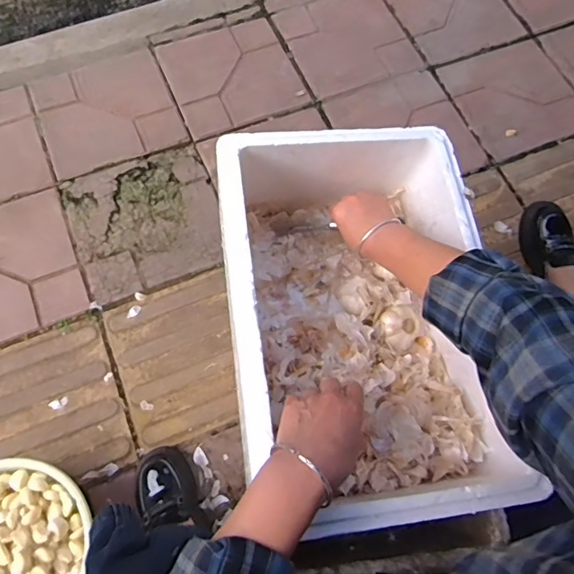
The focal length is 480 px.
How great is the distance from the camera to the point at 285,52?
3.928 ft

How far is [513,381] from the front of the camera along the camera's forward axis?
36.2 centimetres

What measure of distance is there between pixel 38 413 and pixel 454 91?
3.756 feet

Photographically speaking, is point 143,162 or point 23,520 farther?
point 143,162

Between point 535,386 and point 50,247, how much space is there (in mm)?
930

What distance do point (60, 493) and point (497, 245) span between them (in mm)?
943

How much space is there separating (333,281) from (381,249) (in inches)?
5.34

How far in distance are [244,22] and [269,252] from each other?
832 millimetres

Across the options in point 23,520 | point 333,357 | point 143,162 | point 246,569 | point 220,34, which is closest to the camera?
point 246,569

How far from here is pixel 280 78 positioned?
1158 mm

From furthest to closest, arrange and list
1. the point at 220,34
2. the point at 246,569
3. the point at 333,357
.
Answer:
the point at 220,34 > the point at 333,357 > the point at 246,569

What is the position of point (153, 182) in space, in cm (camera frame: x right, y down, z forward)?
(-28.9, -22.6, 104.6)

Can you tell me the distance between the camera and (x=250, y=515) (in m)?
0.358

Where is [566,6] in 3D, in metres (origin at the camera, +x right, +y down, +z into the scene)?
(0.759, -0.761, 1.313)

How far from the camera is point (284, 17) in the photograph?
1234mm

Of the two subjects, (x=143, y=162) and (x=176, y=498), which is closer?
(x=176, y=498)

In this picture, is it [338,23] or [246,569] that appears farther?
[338,23]

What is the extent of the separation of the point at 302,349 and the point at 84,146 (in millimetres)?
759

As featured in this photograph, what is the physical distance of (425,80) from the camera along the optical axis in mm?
1180

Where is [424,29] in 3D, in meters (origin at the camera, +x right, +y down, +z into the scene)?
(0.352, -0.660, 1.238)

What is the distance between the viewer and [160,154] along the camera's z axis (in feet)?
3.521

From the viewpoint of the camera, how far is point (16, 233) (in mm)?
992

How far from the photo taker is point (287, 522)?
35.6 cm
